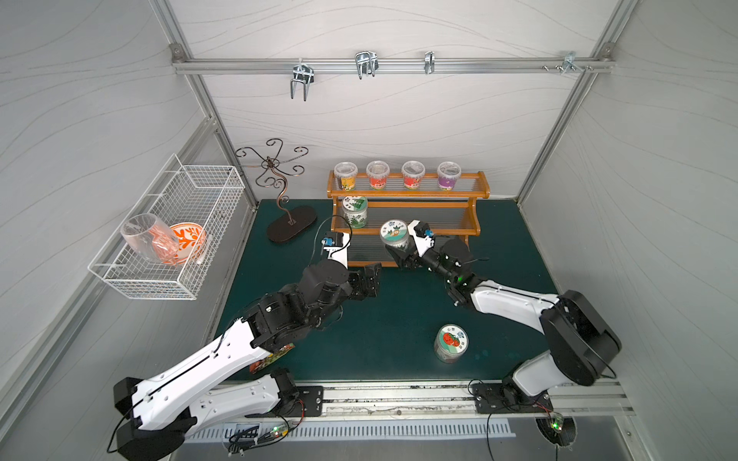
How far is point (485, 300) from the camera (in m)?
0.615
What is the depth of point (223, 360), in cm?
41.7
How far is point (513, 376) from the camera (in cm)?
65.1
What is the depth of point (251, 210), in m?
1.263
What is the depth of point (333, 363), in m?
0.819
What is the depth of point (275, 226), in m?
1.127
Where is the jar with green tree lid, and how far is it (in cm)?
(355, 207), 89.5 cm
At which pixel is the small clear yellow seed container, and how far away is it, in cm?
(346, 172), 82.8 cm
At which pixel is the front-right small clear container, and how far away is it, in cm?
(448, 171), 84.2 cm
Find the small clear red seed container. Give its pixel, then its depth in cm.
(378, 171), 83.7 cm
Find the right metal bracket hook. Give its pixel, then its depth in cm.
(569, 59), 78.9 cm
